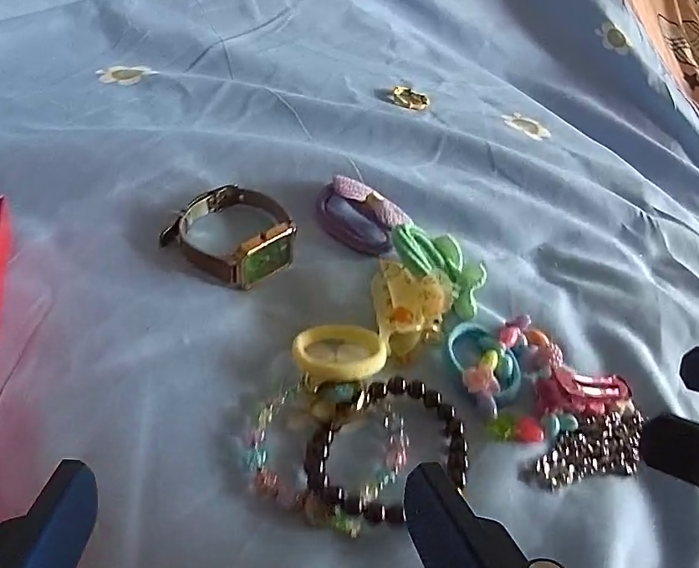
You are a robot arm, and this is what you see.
Q: For this image, is the camera closer to point [229, 132] or not, when compared with point [119, 25]? Return a boolean.
A: true
Q: Checking: how far is point [427, 526] from my camera right now?
A: Close to 3.7in.
Q: Depth reading at point [67, 488]?
A: Point [67, 488] sits about 3.5in away.
Q: Estimate the true distance between point [530, 43] and point [67, 488].
A: 25.7in
Q: depth from camera for point [333, 34]
A: The camera is 18.1in from point [333, 34].
